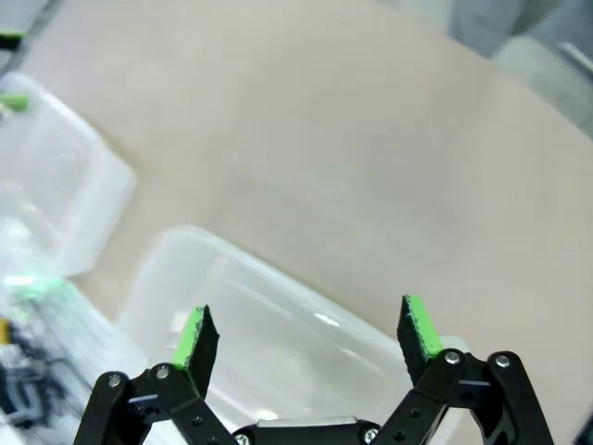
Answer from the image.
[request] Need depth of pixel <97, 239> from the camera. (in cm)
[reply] 42.3cm
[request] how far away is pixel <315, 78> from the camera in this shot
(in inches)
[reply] 15.9in
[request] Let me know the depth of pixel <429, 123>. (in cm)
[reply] 37.9cm
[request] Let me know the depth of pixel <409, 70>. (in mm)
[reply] 390mm
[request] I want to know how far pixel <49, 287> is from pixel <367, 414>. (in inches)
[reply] 25.9in
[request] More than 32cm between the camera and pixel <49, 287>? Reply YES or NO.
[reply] YES
